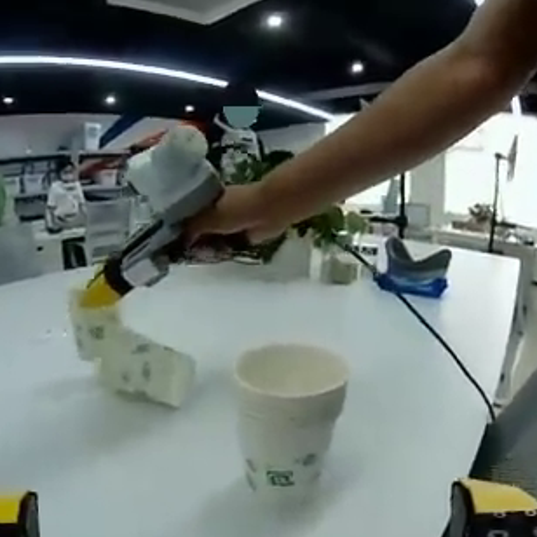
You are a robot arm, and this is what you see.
What's the upright paper cup's width (millimetres)? Roughly is fine. Answer in a sentence.

The span of the upright paper cup from edge to edge is 59 mm.

Work out how far the upright paper cup is from the camera's viewpoint. I need it in millimetres. Roughly is fine. Answer in a sentence.

The distance from the camera to the upright paper cup comes out to 199 mm.

